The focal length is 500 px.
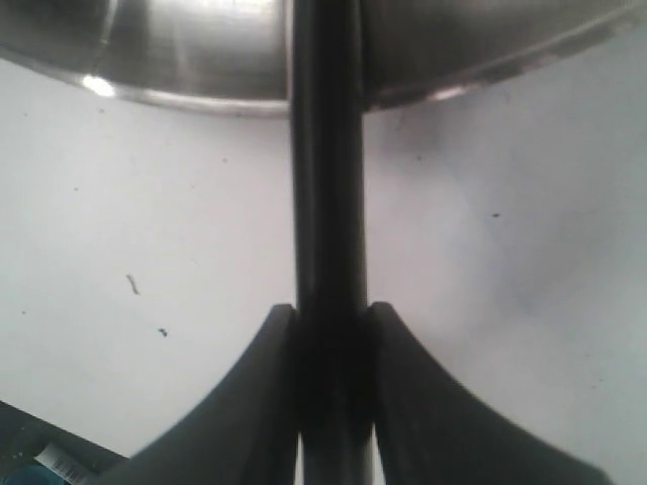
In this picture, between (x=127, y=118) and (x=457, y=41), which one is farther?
(x=127, y=118)

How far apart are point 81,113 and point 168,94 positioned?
0.029 m

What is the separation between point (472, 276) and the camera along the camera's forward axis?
0.449 ft

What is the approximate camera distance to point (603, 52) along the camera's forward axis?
10.7 centimetres

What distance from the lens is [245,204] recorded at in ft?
0.460

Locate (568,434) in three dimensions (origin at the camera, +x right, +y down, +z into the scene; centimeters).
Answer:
(7.6, 6.6, 15.5)

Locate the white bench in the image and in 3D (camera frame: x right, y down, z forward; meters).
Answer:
(153, 253), at (-0.052, 0.010, 0.154)

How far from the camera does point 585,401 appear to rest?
148mm

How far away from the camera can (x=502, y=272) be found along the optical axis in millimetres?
135

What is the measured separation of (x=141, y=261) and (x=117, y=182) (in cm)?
2.7

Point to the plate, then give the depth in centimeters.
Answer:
(201, 61), 12.1 centimeters

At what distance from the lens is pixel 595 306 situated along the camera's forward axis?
0.134m

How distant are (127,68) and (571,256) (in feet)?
0.399

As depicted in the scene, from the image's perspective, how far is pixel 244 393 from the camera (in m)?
0.081

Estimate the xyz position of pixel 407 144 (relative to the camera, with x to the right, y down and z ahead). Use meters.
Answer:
(0.021, -0.019, 0.124)

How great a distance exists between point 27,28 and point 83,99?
2.0 cm

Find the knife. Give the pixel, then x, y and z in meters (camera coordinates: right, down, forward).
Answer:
(326,202), at (0.001, -0.004, 0.104)

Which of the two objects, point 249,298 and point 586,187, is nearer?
point 586,187

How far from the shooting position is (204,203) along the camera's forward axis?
143mm

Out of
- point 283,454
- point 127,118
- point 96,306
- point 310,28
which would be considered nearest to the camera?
point 283,454
